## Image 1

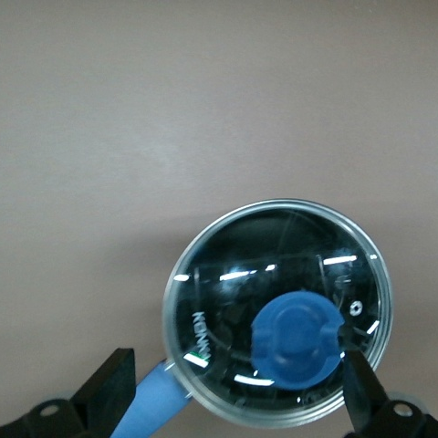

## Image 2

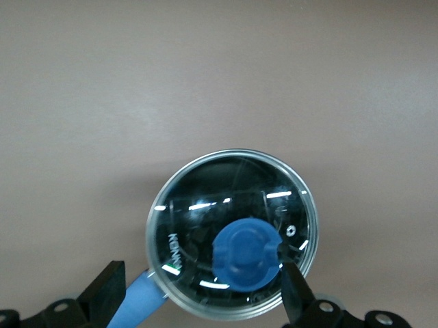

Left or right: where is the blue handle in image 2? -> Left
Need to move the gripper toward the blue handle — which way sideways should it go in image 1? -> Left
